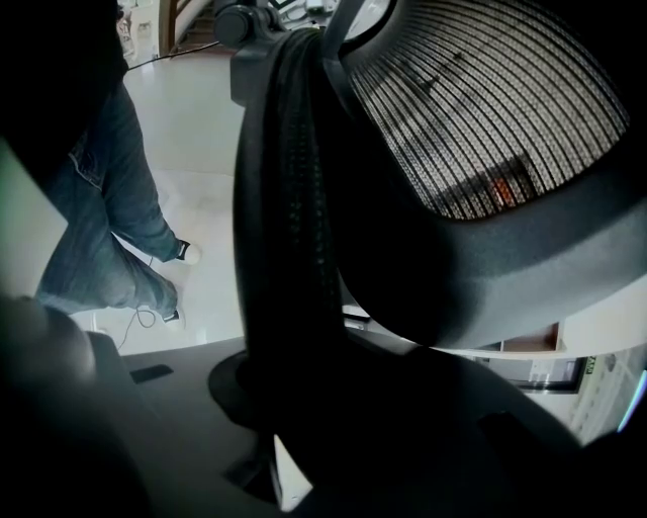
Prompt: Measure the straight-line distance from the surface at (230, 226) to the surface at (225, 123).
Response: 25 inches

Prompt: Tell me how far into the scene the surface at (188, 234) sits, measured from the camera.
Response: 32 inches

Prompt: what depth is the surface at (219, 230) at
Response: 36 inches

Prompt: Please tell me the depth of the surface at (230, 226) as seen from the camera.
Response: 38 inches

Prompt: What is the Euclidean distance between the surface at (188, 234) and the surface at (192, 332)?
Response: 25 inches

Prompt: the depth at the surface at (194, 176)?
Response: 28 inches

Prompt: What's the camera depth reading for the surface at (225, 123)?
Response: 18 inches

